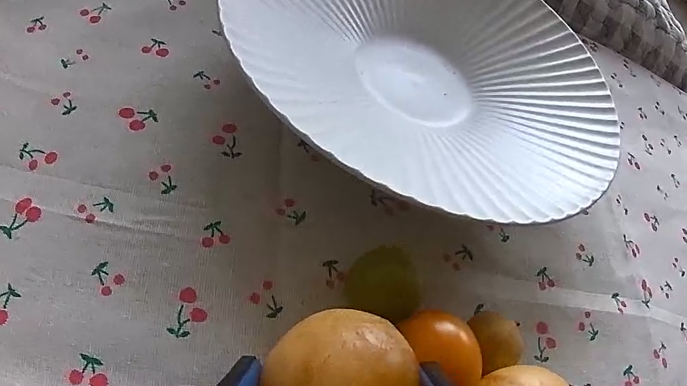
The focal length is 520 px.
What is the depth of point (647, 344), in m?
0.230
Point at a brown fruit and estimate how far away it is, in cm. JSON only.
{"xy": [339, 382], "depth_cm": 13.0}
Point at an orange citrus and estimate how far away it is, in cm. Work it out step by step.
Location: (439, 339)
Edges: (408, 318), (481, 369)
Span in pixels = √((481 - 408)² + (369 - 318)²) = 89 px
Actual span ≈ 3.1 cm
Distance from the camera = focal length × actual span / span in pixels = 520 × 3.1 / 89 = 18.1 cm
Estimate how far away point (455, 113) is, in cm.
25.2
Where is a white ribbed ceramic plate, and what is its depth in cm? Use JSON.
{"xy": [405, 54], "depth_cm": 26.2}
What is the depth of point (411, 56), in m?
0.263
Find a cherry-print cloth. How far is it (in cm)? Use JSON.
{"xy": [81, 204], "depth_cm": 17.9}
